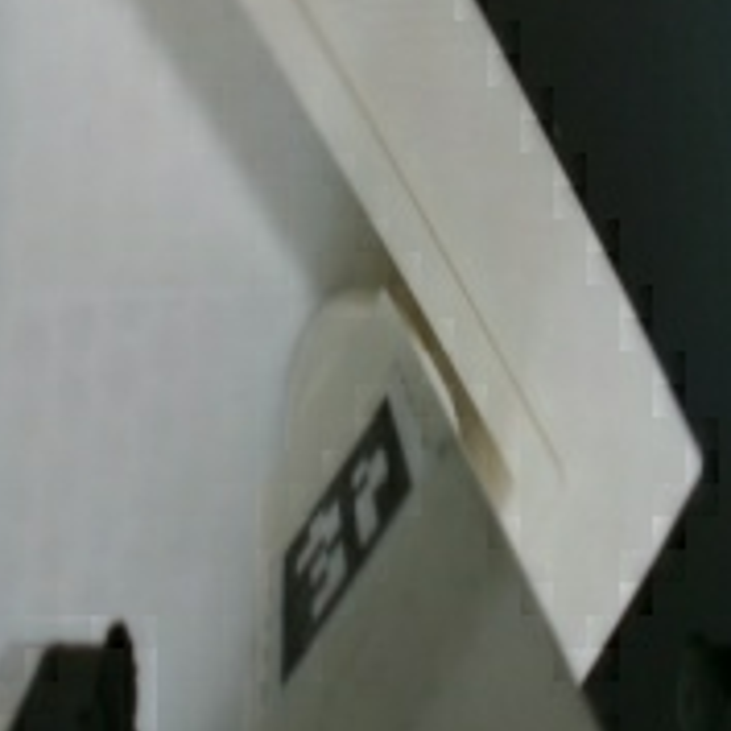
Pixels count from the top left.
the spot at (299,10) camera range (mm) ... 107
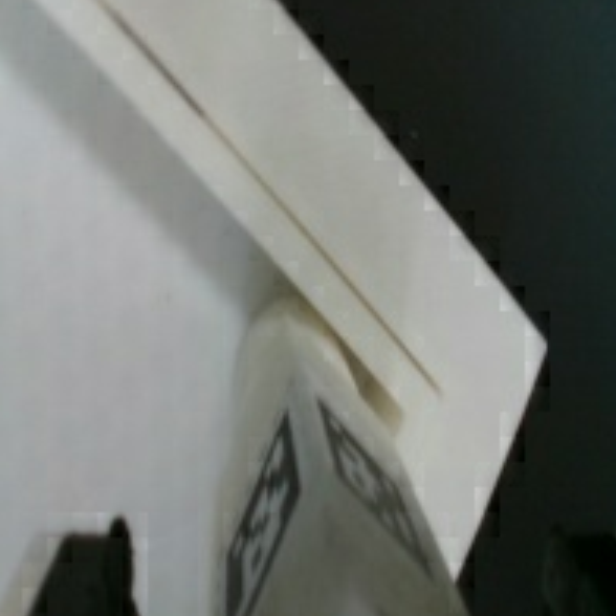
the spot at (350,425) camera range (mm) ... 101
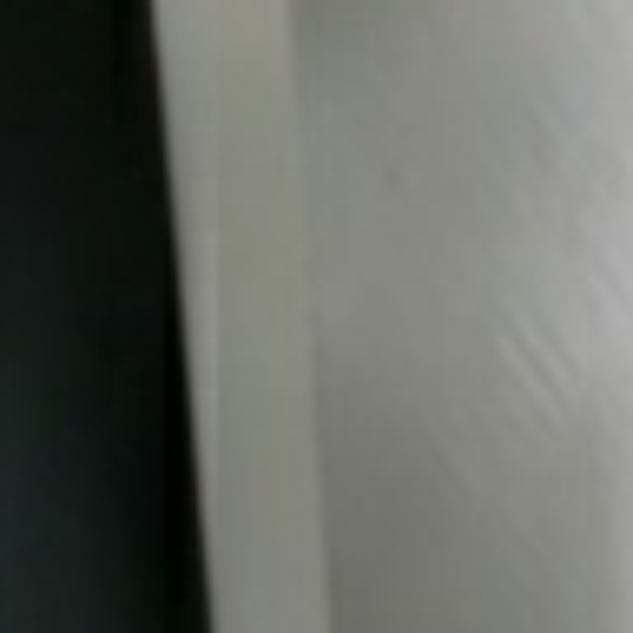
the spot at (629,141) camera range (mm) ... 85
